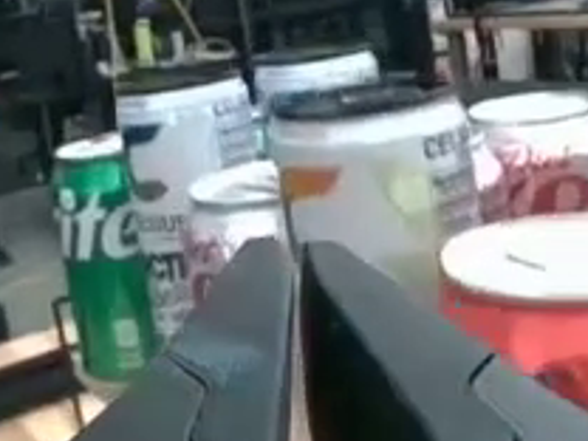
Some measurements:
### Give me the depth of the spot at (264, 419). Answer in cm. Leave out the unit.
6.7

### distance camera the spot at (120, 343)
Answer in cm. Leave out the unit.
45.5

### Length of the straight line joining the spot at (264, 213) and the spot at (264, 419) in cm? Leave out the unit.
23.5

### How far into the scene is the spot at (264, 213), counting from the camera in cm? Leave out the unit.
30.1

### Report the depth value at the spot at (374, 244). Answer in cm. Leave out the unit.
24.5

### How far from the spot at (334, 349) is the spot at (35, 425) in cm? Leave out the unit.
70.5

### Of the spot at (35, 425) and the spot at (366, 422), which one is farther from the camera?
spot at (35, 425)

